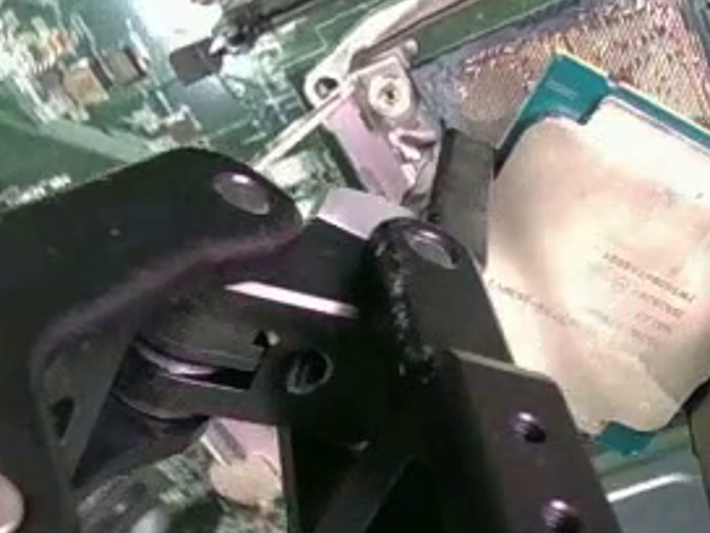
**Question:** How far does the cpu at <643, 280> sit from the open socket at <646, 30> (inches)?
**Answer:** 3 inches.

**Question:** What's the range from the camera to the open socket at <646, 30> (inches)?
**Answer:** 8 inches.

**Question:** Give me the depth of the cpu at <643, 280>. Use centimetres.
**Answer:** 14 centimetres.

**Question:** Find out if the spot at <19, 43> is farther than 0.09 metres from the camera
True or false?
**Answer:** True.

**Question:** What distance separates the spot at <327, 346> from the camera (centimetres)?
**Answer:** 11 centimetres.

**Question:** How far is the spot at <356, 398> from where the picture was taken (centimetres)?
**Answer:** 11 centimetres.

